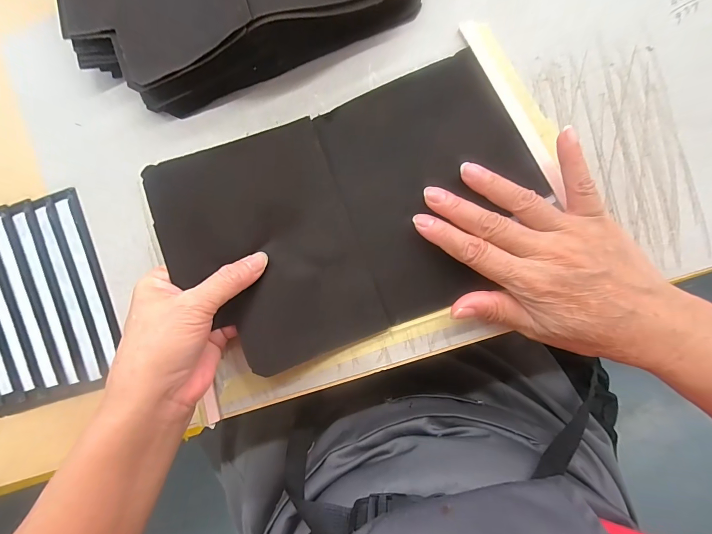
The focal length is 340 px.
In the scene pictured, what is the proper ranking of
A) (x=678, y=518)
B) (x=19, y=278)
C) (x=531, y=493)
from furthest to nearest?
(x=678, y=518) > (x=19, y=278) > (x=531, y=493)

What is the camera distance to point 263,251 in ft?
0.852

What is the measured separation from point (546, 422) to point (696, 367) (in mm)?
170

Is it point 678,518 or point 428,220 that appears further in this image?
point 678,518

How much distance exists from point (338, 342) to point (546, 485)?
0.163 m

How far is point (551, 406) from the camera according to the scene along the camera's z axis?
34.3 cm

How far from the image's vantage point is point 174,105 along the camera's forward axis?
27.1 cm

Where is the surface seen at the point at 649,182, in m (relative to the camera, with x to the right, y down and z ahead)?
(0.208, -0.060, 0.242)

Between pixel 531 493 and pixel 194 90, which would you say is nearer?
pixel 531 493

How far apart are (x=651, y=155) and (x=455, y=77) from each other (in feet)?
0.488

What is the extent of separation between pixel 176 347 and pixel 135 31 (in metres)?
0.234

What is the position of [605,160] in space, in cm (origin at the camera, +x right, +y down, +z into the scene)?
(17.9, -7.6, 24.5)

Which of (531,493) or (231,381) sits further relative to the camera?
(231,381)

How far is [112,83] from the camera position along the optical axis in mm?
284

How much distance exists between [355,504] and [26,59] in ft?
1.499

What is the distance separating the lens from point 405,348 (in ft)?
0.874

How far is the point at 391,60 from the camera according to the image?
0.852 feet

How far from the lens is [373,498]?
257 mm

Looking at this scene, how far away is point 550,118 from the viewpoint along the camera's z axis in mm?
248

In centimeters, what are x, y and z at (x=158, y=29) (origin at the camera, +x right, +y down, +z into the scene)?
(-14.4, -17.3, 24.9)

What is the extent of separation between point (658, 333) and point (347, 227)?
8.25 inches

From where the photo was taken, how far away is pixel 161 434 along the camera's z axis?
0.694 feet

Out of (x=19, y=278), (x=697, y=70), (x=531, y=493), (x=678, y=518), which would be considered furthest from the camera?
(x=678, y=518)
